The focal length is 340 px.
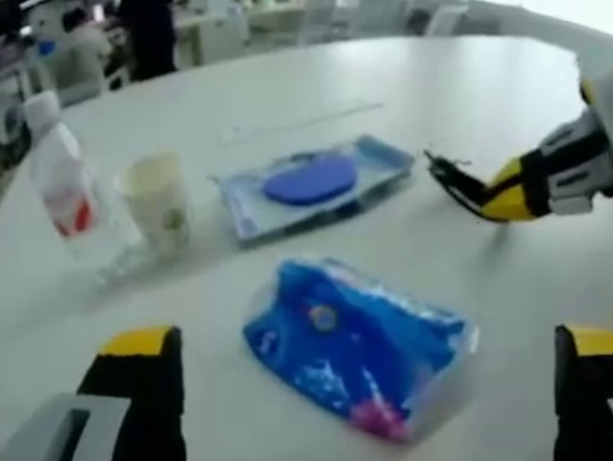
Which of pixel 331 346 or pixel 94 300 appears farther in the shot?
pixel 94 300

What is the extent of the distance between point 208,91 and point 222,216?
19.18 inches

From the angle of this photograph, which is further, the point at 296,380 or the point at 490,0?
the point at 490,0

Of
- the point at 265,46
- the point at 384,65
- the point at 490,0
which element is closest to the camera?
the point at 384,65

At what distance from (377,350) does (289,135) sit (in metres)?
0.371

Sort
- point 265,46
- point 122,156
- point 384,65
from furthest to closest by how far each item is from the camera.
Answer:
point 265,46
point 384,65
point 122,156

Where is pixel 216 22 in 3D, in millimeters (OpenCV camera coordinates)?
(-898, -1807, 2549)

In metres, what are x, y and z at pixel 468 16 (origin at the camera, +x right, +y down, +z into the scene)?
(1.304, -1.787, 2.164)

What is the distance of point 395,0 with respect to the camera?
83.07 inches

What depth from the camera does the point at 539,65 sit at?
85.5cm

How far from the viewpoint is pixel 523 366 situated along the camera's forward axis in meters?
0.186

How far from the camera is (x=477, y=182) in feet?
0.860

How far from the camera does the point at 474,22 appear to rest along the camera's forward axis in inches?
84.31

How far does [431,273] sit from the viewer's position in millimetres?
266

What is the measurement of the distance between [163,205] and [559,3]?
2.637 metres

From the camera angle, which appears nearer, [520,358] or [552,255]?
[520,358]

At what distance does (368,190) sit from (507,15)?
261.9 centimetres

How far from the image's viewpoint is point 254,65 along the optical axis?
0.858m

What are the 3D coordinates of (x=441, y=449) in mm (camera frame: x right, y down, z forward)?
(71, 134, 159)

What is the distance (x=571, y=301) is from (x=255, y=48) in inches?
127.30

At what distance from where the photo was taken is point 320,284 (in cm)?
22.0

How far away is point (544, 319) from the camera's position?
0.689 feet

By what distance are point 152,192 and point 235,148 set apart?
0.764 feet
